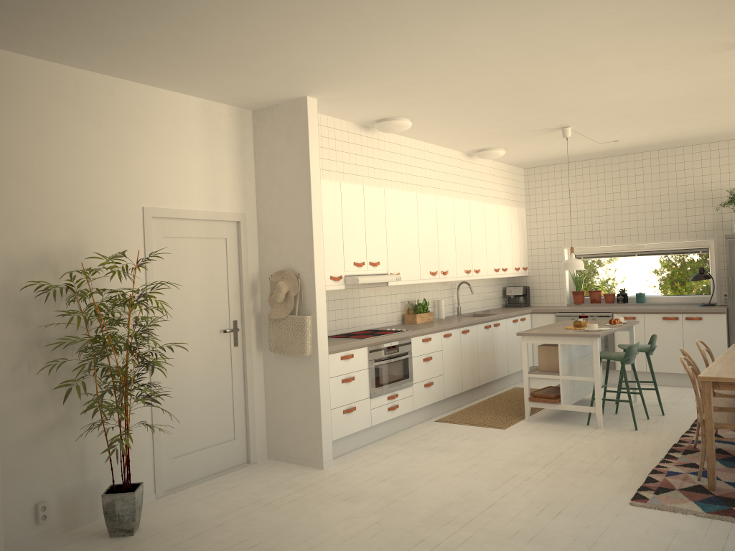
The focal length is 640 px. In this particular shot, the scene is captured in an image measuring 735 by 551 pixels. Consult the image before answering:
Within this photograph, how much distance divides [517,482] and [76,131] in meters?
3.76

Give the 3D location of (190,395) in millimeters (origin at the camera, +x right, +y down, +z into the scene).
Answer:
(-1316, 929, 4733)

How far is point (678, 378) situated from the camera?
7.51m

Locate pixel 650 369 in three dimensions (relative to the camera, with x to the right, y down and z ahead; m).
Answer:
(2.77, 0.96, 6.23)

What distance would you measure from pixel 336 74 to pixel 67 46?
1700 mm

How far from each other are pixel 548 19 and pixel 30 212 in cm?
323

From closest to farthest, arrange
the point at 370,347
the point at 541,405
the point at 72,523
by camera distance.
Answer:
1. the point at 72,523
2. the point at 370,347
3. the point at 541,405

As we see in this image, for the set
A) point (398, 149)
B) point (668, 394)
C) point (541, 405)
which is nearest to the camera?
point (541, 405)

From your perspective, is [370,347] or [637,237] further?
[637,237]

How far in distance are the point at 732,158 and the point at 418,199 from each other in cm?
393

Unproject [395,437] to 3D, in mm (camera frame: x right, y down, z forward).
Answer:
(252, 1516, 5796)

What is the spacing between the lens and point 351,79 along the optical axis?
457cm

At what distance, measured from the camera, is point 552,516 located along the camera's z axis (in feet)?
12.5

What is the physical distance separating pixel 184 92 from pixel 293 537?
3171mm

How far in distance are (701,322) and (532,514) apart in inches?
179

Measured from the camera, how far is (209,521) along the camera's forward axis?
13.0ft

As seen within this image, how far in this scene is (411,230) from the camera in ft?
21.7

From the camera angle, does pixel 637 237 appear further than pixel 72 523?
Yes

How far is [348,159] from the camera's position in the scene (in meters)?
5.80

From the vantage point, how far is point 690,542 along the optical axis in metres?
3.37

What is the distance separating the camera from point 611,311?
25.8ft

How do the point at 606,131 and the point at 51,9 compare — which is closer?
the point at 51,9

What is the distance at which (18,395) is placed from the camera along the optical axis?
3.71 m
